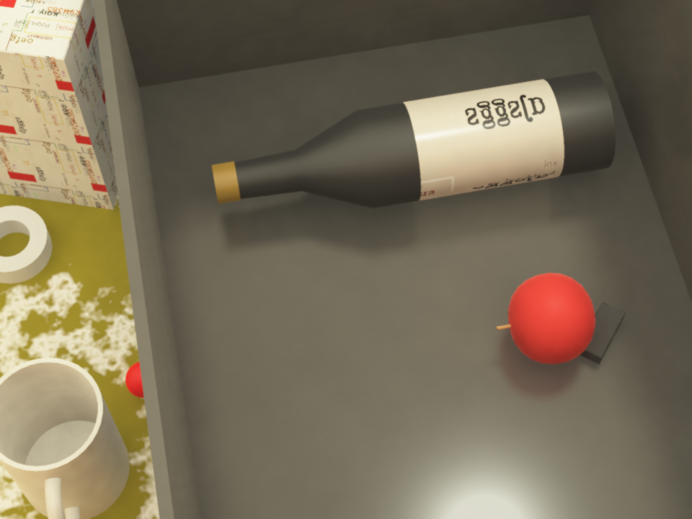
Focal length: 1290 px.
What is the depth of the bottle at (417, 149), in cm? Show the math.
Real span ~ 30.2 cm
Endpoints: (214, 184), (613, 117)
Span in pixels = sqrt((613 - 214)**2 + (184 - 117)**2) = 405 px
Distance = focal length * real span / span in pixels = 1290 * 30.2 / 405 = 96.2 cm
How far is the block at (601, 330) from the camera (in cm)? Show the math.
Real span ~ 4.4 cm
Endpoints: (588, 358), (613, 307)
Span in pixels = sqrt((613 - 588)**2 + (358 - 307)**2) = 57 px
Distance = focal length * real span / span in pixels = 1290 * 4.4 / 57 = 99.6 cm
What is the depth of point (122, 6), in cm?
97.4
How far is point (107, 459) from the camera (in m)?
0.850
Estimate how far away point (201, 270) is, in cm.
98.4
